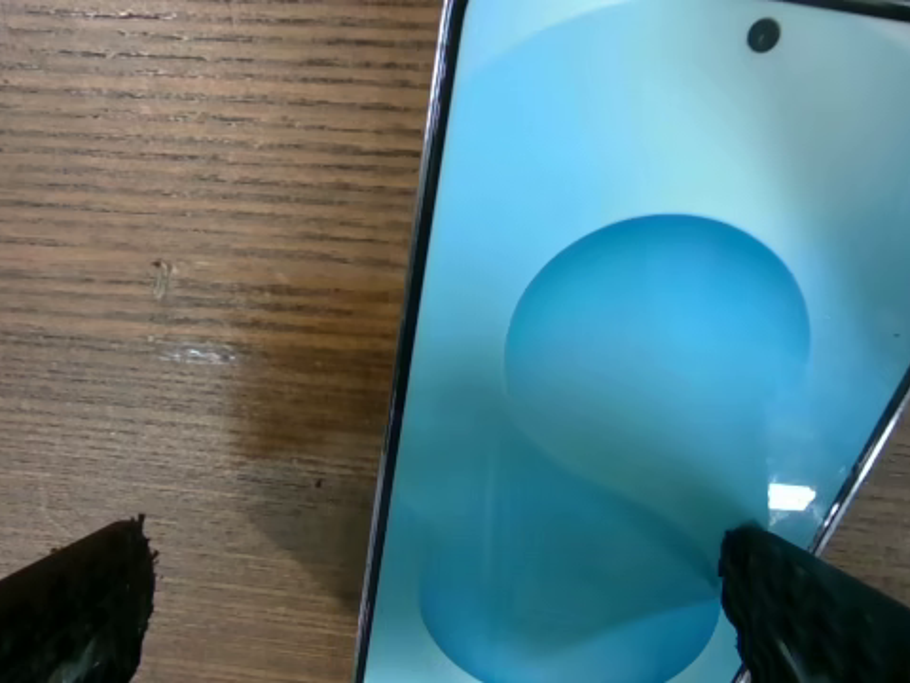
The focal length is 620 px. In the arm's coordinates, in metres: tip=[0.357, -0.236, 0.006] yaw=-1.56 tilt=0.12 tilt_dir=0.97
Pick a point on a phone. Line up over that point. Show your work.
Phone: at (734, 171)
Going straight down, the gripper lands at: (448, 531)
Offset right in the picture: about 0.035 m
Offset up in the picture: about 0.059 m
Picture right, in the arm's axes = (cos(yaw), sin(yaw)) = (cos(-1.56), sin(-1.56)) = (0.011, -1.000)
Picture up, in the arm's axes = (-sin(yaw), cos(yaw)) = (1.000, 0.011)
Move = offset right * picture right + offset up * picture up = 0.035 * (0.011, -1.000) + 0.059 * (1.000, 0.011) = (0.059, -0.034) m
New position = tip + move = (0.357, -0.236) + (0.059, -0.034) = (0.416, -0.270) m
Distance to move = sqrt(0.059^2 + (-0.034)^2) = 0.068 m
Lined up already (within 0.02 m)? 0.068 >= 0.02, so no
